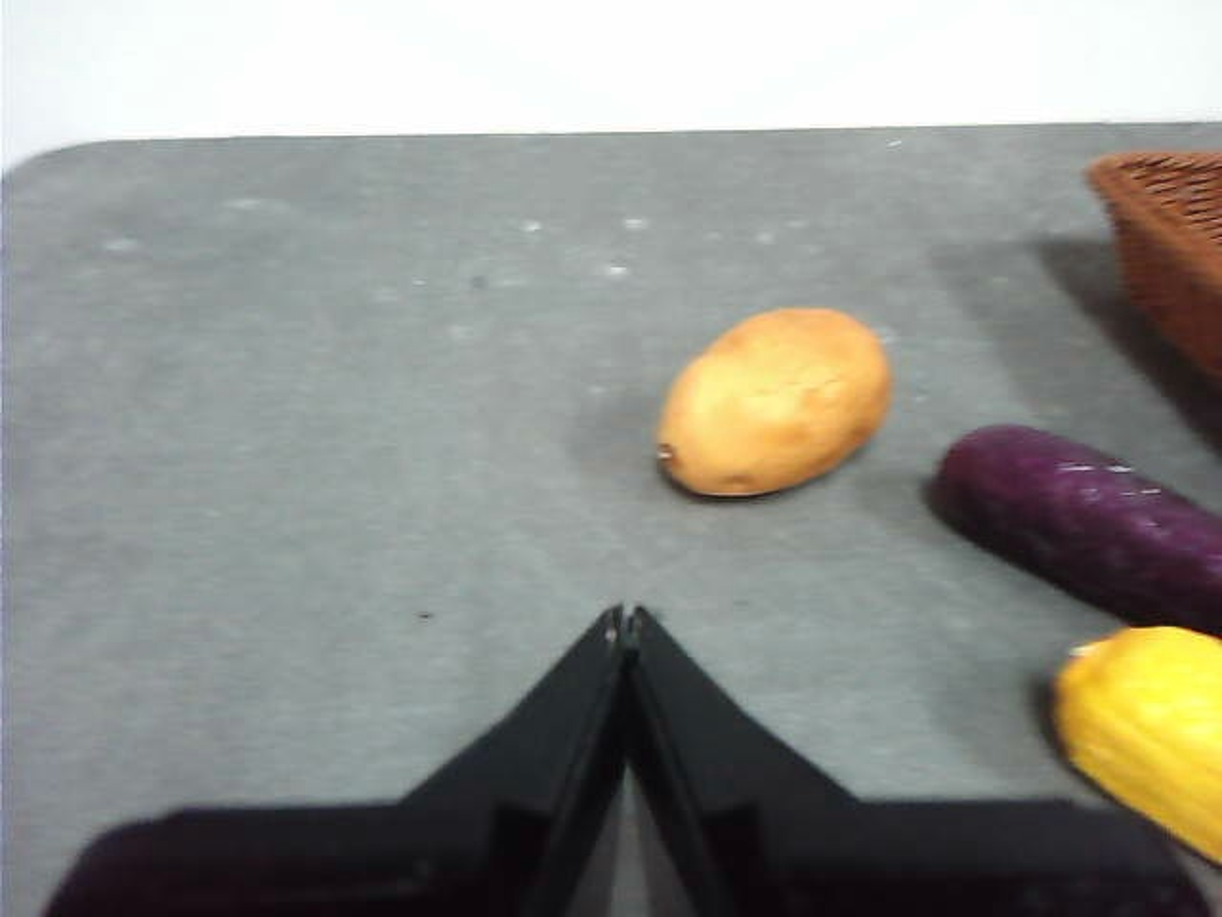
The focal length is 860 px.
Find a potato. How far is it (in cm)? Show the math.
Pixel: (787, 392)
Opposite edges: (658, 459), (880, 348)
Span in the image = √((880 − 658)² + (459 − 348)²) = 248 px
Physical span ≈ 9.0 cm
Depth = focal length × physical span ÷ span in the image = 860 × 9.0 ÷ 248 = 31.2 cm
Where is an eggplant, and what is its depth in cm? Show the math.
Pixel: (1041, 497)
Opposite edges: (1061, 588), (1124, 463)
Span in the image = √((1124 − 1061)² + (588 − 463)²) = 140 px
Physical span ≈ 4.4 cm
Depth = focal length × physical span ÷ span in the image = 860 × 4.4 ÷ 140 = 27.0 cm
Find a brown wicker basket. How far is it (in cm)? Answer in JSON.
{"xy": [1159, 276], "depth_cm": 39.2}
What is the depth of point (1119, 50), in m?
0.672
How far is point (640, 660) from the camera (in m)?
0.111
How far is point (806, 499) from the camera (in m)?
0.322
